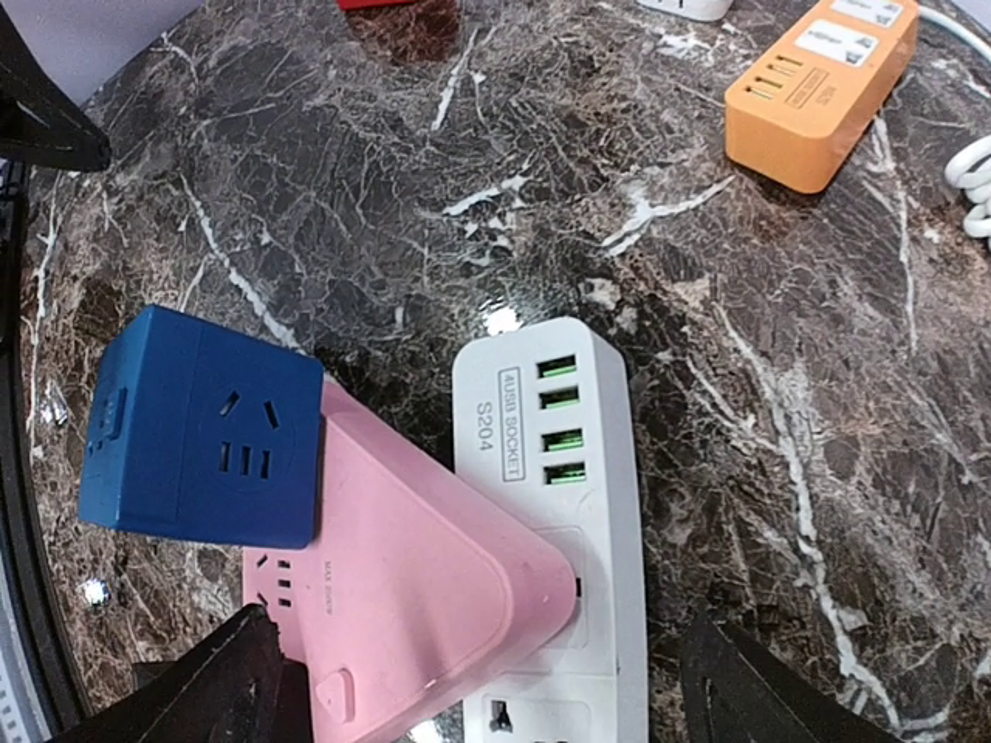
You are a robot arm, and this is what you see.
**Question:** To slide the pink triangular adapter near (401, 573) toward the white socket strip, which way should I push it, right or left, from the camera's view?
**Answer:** right

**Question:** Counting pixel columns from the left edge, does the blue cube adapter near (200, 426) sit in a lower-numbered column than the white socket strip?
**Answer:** yes

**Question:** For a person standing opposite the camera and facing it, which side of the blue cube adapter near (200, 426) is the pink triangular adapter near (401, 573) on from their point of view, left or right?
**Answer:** left

